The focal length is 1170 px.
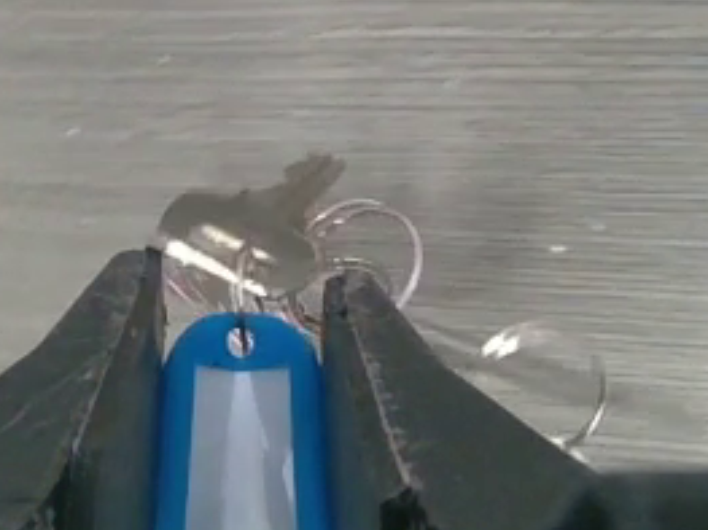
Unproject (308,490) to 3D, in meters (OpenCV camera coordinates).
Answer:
(-0.005, 0.025, 0.133)

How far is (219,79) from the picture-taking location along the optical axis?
0.318m

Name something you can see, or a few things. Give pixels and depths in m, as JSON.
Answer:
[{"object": "blue plastic tag", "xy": [238, 517], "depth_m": 0.130}, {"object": "silvery key", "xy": [259, 216], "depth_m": 0.317}]

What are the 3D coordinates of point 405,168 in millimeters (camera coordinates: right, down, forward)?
(13, -26, 311)

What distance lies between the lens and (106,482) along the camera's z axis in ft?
0.316

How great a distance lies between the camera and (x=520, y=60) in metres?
0.306

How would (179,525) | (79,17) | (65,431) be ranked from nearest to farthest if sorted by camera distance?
(65,431), (179,525), (79,17)

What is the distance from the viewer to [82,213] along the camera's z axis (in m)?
0.325

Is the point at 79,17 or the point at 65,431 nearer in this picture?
the point at 65,431

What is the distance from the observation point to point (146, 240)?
32.2 cm

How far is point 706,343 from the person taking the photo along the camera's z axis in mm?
301

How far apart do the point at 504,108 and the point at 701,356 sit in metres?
0.079

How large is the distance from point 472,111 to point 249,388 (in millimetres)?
187

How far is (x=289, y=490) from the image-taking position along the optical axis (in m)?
0.132

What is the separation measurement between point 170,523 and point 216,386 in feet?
0.052

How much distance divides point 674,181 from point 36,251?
0.571 ft

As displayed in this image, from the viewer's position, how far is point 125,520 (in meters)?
0.108

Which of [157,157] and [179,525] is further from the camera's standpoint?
[157,157]
